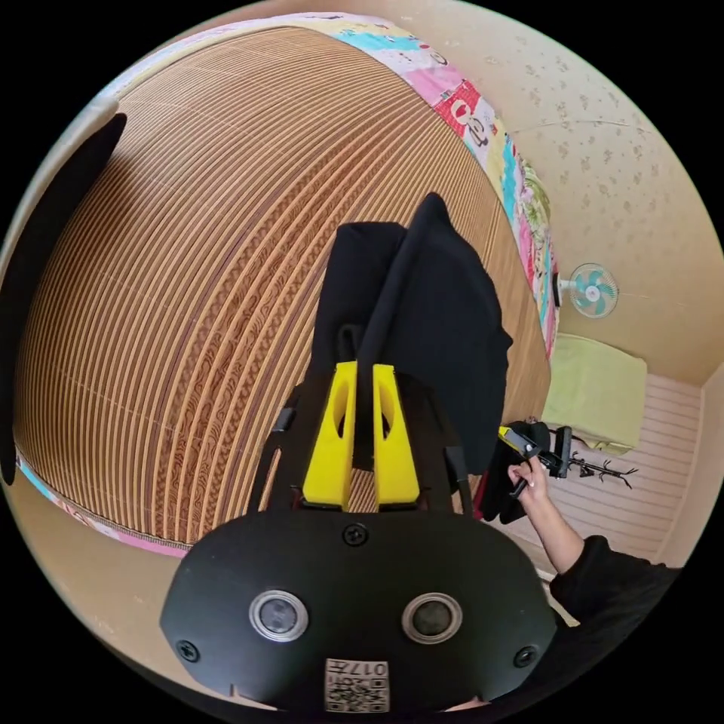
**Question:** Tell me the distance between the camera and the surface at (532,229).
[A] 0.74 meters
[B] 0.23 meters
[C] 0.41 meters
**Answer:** [A]

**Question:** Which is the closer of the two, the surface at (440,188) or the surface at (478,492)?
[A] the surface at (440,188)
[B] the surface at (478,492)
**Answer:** [A]

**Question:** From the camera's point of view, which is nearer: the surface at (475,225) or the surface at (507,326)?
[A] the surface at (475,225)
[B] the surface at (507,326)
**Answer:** [A]

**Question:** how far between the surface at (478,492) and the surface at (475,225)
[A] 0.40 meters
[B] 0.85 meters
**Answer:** [B]

